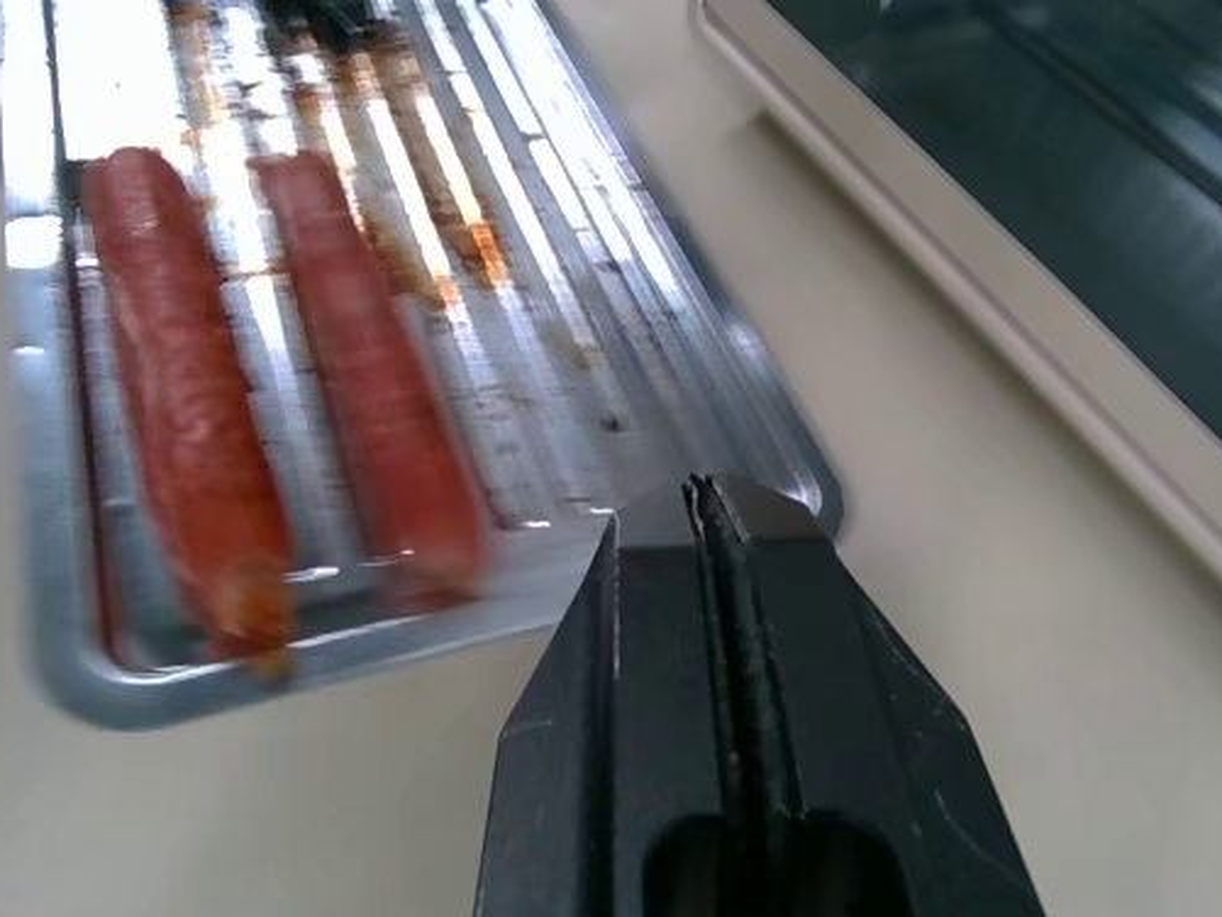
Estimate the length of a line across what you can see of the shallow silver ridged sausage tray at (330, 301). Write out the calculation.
Actual size ≈ 16.5 cm
Edges: (15, 323), (711, 276)
Size in the image = √((711 − 15)² + (323 − 276)²) = 698 px
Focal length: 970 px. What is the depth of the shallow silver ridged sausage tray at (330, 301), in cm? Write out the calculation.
Distance from the camera = focal length × actual size / size in the image = 970 × 16.5 / 698 = 22.9 cm
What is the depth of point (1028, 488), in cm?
27.4
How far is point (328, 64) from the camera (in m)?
0.283
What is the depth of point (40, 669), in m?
0.152
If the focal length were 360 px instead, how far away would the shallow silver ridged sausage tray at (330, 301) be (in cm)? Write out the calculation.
Distance from the camera = focal length × actual size / size in the image = 360 × 16.5 / 698 = 8.5 cm
